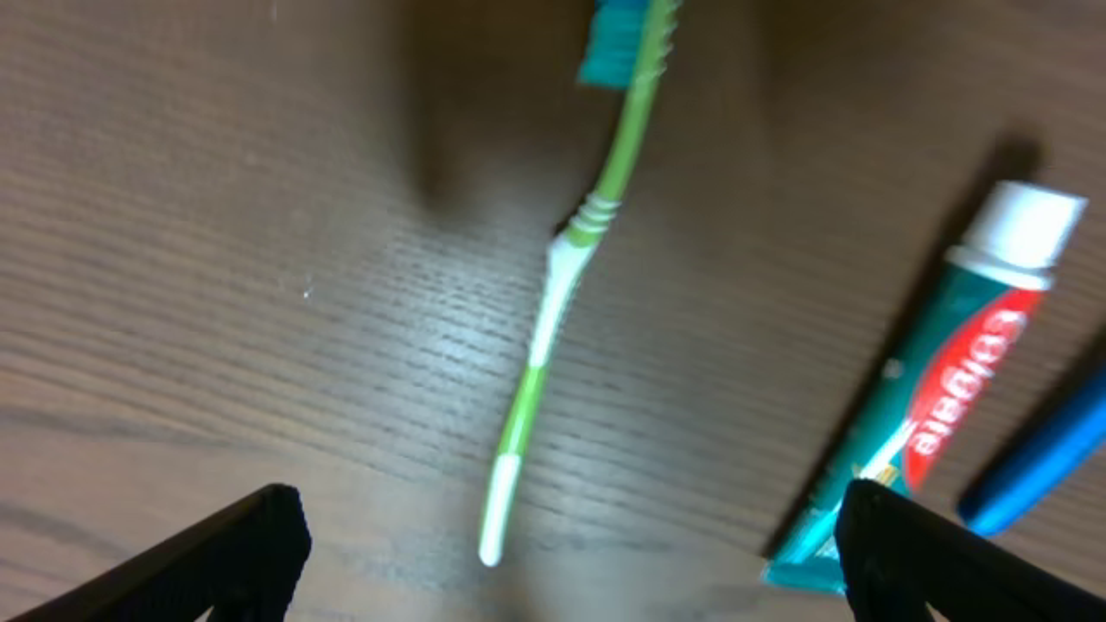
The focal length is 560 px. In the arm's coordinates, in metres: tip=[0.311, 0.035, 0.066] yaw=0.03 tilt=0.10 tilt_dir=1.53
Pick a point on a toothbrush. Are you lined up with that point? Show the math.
Toothbrush: at (616, 59)
Going straight down, the gripper lands at: (553, 337)
Error right in the picture ≈ 0.014 m
Error up in the picture ≈ 0.075 m
Picture right, in the arm's axes = (cos(yaw), sin(yaw)) = (cos(0.03), sin(0.03)) = (1.000, 0.030)
Picture up, in the arm's axes = (-sin(yaw), cos(yaw)) = (-0.030, 1.000)
Move = error right * picture right + error up * picture up = 0.014 * (1.000, 0.030) + 0.075 * (-0.030, 1.000) = (0.012, 0.075) m
Target = tip + move = (0.311, 0.035) + (0.012, 0.075) = (0.323, 0.110) m
Distance to move = sqrt(0.012^2 + 0.075^2) = 0.076 m
Lined up (within 0.02 m)? 0.076 >= 0.02, so no
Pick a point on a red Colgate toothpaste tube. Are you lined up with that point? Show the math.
Red Colgate toothpaste tube: at (996, 282)
Going straight down, the gripper lands at: (553, 337)
Error right in the picture ≈ 0.112 m
Error up in the picture ≈ 0.024 m
Picture right, in the arm's axes = (cos(yaw), sin(yaw)) = (cos(0.03), sin(0.03)) = (1.000, 0.030)
Picture up, in the arm's axes = (-sin(yaw), cos(yaw)) = (-0.030, 1.000)
Move = error right * picture right + error up * picture up = 0.112 * (1.000, 0.030) + 0.024 * (-0.030, 1.000) = (0.111, 0.027) m
Target = tip + move = (0.311, 0.035) + (0.111, 0.027) = (0.422, 0.062) m
Distance to move = sqrt(0.111^2 + 0.027^2) = 0.114 m
Lined up (within 0.02 m)? 0.114 >= 0.02, so no
